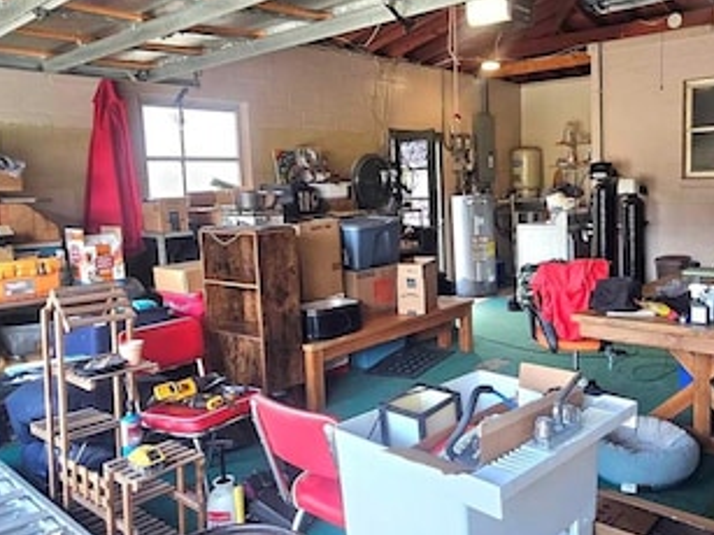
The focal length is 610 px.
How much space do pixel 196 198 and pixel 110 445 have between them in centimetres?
263

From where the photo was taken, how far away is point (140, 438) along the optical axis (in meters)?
2.91

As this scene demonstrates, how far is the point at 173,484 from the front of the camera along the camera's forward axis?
305 centimetres

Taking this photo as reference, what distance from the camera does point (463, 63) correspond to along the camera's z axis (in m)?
8.00

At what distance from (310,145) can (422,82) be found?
2025 millimetres

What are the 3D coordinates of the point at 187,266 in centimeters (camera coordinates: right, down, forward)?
(-107, -2, 432)

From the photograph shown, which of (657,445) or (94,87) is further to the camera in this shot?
(94,87)

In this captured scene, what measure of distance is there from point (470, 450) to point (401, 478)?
22cm

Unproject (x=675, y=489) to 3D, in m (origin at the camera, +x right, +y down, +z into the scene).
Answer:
(1.49, 1.04, 2.68)

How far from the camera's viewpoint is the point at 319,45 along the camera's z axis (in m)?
6.68

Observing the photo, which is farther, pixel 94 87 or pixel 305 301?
pixel 94 87

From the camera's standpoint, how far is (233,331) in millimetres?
3946

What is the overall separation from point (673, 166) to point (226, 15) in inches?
195

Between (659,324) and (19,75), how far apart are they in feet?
15.4

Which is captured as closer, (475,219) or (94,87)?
(94,87)

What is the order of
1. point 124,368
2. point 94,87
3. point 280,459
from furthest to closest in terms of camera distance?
point 94,87, point 124,368, point 280,459

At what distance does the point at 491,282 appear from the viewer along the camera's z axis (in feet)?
25.0

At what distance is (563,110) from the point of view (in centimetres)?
887

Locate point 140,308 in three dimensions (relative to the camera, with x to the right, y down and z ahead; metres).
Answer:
(-1.27, 0.24, 4.05)

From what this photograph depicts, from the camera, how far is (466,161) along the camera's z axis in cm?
818

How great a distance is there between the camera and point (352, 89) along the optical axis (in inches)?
279

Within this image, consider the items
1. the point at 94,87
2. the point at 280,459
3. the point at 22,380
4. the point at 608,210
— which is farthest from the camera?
the point at 608,210

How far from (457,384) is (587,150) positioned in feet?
24.3
